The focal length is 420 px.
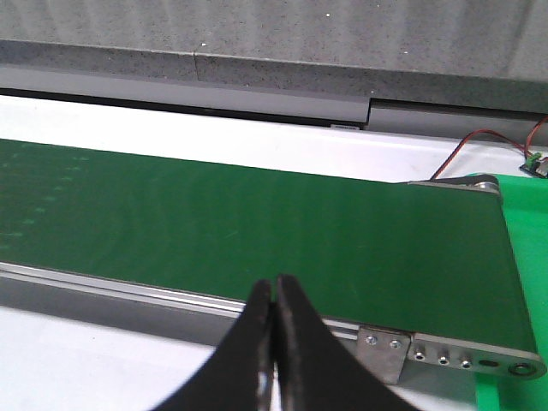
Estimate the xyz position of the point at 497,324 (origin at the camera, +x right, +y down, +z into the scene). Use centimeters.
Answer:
(14.9, 8.5, 27.9)

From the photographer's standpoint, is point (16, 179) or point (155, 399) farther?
point (16, 179)

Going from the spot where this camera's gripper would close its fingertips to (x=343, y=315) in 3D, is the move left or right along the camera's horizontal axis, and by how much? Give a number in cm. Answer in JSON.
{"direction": "right", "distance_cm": 4.7}

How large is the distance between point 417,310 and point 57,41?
56.4cm

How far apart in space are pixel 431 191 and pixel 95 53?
1.512 feet

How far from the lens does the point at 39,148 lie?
0.45 metres

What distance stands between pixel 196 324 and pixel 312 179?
0.536ft

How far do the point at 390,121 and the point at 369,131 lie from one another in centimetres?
3.0

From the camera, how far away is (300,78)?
52.3 cm

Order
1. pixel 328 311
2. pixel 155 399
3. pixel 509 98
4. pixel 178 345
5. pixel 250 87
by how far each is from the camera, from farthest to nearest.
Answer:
pixel 250 87 → pixel 509 98 → pixel 178 345 → pixel 155 399 → pixel 328 311

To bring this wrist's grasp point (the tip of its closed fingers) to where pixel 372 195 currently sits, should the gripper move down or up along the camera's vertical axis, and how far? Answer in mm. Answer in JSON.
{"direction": "up", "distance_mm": 32}

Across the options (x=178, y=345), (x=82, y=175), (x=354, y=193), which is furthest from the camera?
(x=82, y=175)

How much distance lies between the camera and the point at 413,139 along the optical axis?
555 mm

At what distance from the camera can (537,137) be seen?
523mm

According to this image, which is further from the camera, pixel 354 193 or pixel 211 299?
pixel 354 193

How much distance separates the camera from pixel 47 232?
35.7 cm

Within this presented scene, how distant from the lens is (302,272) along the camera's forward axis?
31.8 cm

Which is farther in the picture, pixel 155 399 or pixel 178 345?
pixel 178 345

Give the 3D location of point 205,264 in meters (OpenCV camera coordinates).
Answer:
(-0.051, 0.053, 0.326)

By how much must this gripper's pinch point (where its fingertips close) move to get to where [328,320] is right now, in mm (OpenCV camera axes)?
(36, 54, 172)

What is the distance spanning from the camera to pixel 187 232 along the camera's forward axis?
0.35m

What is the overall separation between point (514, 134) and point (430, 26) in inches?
7.22

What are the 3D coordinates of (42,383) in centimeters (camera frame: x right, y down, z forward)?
(-17.8, 14.6, 33.1)

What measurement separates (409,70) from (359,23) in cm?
14.9

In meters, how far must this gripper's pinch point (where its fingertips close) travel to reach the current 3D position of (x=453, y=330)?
0.21

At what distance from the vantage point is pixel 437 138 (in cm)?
55.5

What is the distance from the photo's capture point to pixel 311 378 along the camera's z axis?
0.07 metres
